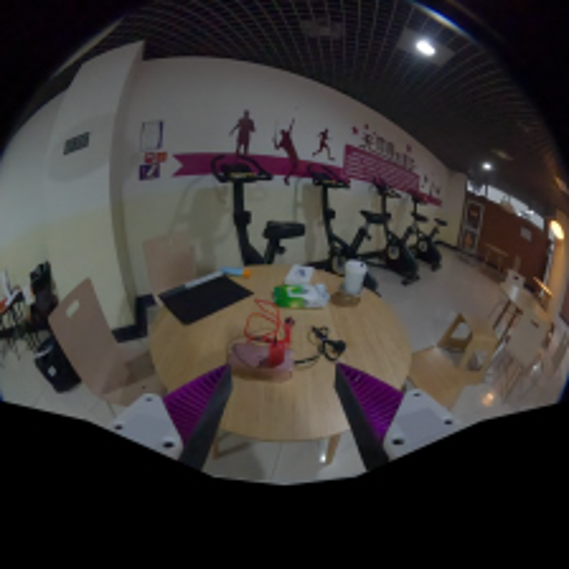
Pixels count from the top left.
larger camera distance pixel x=367, y=194 or pixel x=405, y=356 ... pixel x=367, y=194
larger camera distance pixel x=443, y=199 or pixel x=341, y=209 ... pixel x=443, y=199
pixel x=331, y=290 depth (from camera) (feet) ... 3.1
real distance pixel x=341, y=209 to pixel x=471, y=285 (feet) ... 10.2
pixel x=471, y=285 camera distance (feet) ... 10.6
